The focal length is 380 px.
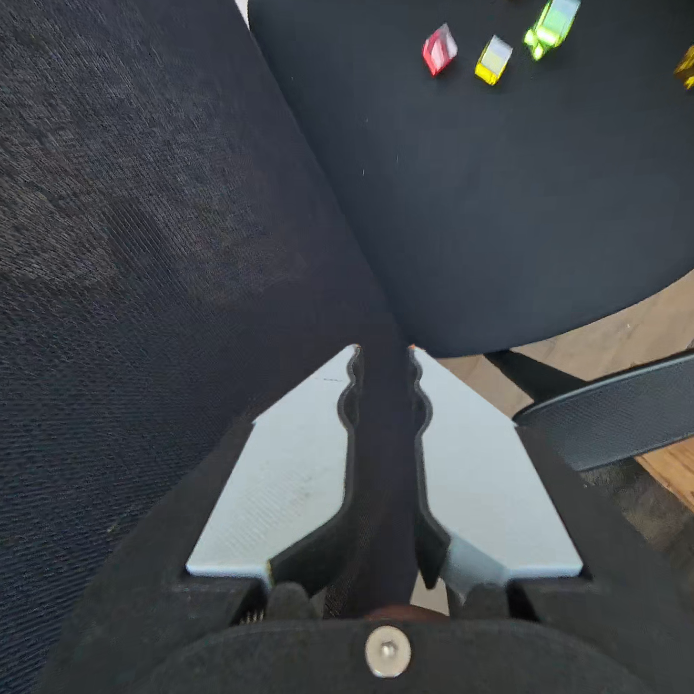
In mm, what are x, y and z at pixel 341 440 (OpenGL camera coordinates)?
(-1, -23, -90)

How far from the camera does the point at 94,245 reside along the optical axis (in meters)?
0.151

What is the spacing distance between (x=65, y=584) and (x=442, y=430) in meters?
0.120

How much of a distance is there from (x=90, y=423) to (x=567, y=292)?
50.3cm

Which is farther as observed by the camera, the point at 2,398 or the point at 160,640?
the point at 2,398

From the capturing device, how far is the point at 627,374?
310mm

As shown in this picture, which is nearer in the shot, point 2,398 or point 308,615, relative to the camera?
point 308,615

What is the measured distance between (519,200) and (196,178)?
0.382m

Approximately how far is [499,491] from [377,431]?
0.193m

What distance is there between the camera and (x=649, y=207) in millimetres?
429

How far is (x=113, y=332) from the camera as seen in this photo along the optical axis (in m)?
0.150

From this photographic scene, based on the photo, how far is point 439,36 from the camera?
1.318 ft

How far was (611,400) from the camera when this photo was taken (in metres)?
0.314

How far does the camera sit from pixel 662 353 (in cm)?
95.9

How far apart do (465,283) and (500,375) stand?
1.981 feet

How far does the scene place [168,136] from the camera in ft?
0.646

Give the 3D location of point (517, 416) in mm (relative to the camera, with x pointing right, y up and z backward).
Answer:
(162, -68, -340)

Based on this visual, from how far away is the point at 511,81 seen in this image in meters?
0.417

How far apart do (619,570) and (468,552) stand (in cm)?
2.5

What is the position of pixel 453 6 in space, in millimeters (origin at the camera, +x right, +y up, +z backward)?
(108, 324, -402)
